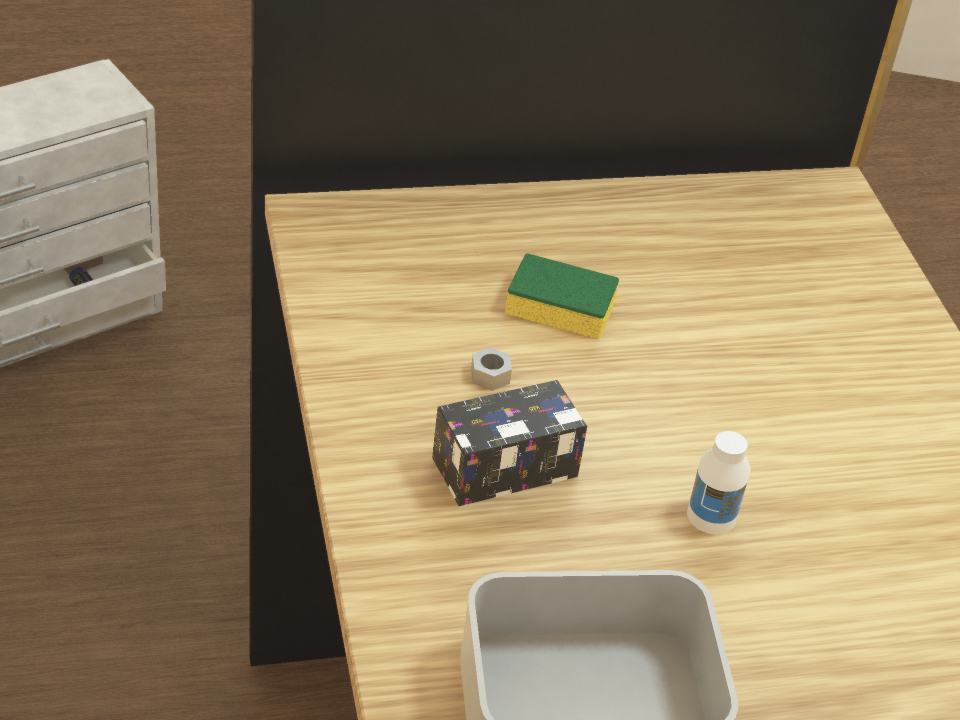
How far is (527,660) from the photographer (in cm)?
147.1

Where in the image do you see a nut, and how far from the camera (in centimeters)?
[492, 362], 174.6 centimeters

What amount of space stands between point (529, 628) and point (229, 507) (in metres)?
1.40

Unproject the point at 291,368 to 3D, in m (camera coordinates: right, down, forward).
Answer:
(-0.242, 0.011, 2.178)

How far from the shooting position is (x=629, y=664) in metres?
1.48

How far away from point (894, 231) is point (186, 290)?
62.93 inches

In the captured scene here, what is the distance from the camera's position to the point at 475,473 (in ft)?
5.18

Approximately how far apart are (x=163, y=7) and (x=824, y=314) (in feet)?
8.16

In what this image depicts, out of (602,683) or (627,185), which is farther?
(627,185)

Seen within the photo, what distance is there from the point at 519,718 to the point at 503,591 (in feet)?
0.35

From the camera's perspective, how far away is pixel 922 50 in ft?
13.11

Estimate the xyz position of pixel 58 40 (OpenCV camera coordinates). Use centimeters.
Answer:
(-94.7, -71.7, 380.6)

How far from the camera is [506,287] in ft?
6.08

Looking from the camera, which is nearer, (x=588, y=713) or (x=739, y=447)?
(x=588, y=713)

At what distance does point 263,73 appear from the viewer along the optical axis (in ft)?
6.14

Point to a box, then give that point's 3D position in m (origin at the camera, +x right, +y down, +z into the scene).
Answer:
(508, 442), at (0.026, 0.077, 1.573)

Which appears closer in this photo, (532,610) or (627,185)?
(532,610)

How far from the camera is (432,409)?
1698 mm

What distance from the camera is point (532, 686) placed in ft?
4.76
